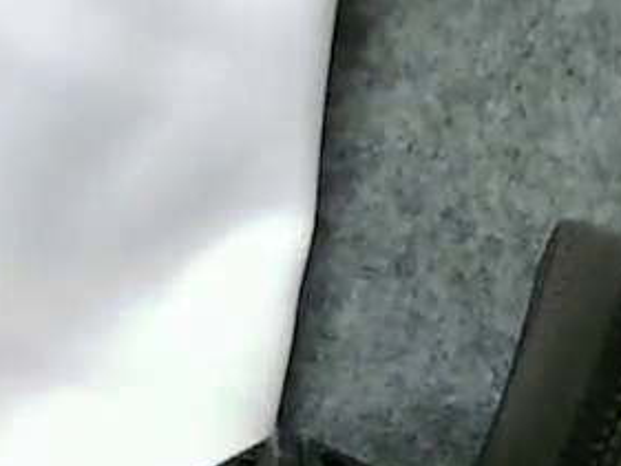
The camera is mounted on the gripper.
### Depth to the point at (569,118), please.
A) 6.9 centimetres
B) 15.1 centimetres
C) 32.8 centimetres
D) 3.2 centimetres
B

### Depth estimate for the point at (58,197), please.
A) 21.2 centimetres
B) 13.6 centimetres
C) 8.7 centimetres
B

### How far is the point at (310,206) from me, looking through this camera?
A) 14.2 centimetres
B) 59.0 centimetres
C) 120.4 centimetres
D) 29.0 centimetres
A

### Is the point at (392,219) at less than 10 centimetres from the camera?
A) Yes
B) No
B

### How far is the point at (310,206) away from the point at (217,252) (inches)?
0.6 inches

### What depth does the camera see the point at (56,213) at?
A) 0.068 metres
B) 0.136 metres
B

